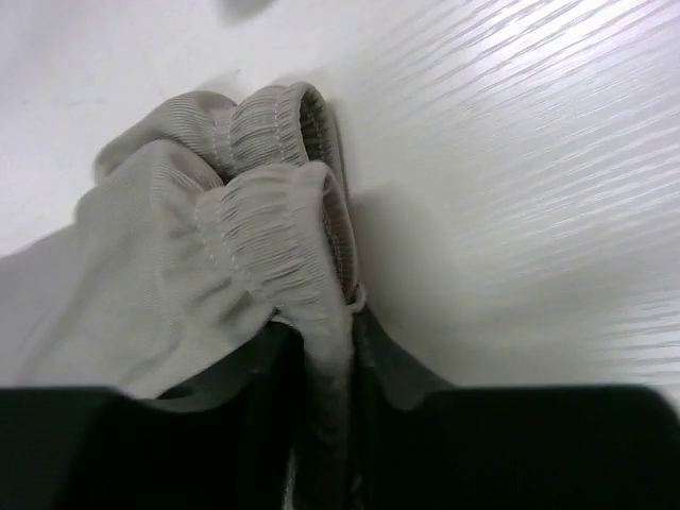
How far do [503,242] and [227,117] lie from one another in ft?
0.309

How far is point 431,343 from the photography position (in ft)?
0.467

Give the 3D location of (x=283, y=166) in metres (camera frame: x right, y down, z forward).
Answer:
(-0.017, -0.026, 0.120)

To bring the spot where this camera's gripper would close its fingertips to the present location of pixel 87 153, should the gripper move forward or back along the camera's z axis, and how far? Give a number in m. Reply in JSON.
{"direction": "forward", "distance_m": 0.060}

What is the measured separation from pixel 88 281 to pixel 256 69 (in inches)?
4.74

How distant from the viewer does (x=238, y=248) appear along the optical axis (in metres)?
0.116

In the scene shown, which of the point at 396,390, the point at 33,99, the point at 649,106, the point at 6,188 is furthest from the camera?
the point at 6,188

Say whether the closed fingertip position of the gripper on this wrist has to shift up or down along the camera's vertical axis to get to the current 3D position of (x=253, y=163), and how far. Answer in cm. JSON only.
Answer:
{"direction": "up", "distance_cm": 4.9}

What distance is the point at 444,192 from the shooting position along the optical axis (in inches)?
5.11

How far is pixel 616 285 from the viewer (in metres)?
0.113

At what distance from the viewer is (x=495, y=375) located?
13.4 cm

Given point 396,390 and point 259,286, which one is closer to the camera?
point 396,390

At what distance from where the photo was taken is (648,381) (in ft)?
0.374

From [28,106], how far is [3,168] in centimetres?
5.0

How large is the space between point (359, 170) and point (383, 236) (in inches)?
0.93

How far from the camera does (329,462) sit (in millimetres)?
115

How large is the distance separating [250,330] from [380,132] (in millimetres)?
75

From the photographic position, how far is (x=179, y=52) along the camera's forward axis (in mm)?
168

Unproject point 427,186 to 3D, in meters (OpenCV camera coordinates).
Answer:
(0.027, -0.022, 0.132)

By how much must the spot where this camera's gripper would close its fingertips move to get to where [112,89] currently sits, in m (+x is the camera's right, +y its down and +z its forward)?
(-0.100, -0.096, 0.042)

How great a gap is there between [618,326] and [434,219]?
60mm

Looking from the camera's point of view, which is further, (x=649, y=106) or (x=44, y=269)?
(x=44, y=269)

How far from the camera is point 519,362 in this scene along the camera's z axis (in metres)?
0.130

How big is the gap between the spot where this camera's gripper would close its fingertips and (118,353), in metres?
0.104

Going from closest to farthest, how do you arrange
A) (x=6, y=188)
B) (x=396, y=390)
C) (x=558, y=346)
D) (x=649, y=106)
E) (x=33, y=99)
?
(x=396, y=390) < (x=649, y=106) < (x=558, y=346) < (x=33, y=99) < (x=6, y=188)

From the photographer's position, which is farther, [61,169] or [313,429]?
[61,169]

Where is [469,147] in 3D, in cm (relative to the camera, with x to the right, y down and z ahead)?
(3.8, -3.3, 12.4)
